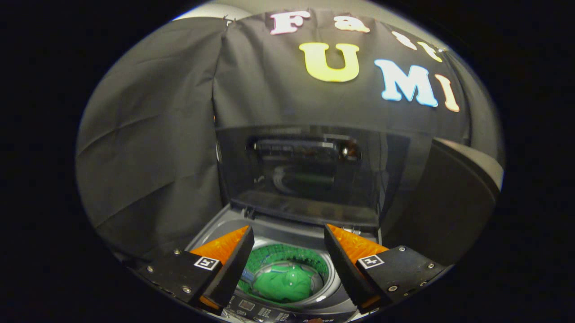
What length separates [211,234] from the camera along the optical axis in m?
0.27

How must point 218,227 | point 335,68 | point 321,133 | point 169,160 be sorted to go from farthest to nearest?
point 335,68
point 169,160
point 218,227
point 321,133

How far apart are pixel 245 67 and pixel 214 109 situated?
306 mm

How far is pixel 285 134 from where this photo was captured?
0.826 ft

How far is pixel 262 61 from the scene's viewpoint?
1.874 ft

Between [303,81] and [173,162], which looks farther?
[303,81]

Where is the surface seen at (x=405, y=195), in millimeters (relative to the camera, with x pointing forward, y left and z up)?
(704, -710, -204)

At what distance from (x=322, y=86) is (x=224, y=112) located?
20.23 inches

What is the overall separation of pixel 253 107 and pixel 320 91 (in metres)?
0.35

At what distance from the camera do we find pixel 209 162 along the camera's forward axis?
65.6cm

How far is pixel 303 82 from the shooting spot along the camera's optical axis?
0.63 metres

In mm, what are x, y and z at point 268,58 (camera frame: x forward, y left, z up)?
(567, 126, 666)

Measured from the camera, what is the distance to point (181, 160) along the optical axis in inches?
21.25

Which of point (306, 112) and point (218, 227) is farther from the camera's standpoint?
point (306, 112)

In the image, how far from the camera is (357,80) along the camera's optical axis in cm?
57.2

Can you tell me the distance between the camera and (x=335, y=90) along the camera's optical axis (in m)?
0.62

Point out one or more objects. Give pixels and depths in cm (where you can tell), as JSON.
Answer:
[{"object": "lid", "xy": [310, 175]}, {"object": "washing machine", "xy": [224, 224], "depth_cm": 31.0}]

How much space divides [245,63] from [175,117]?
0.47 metres
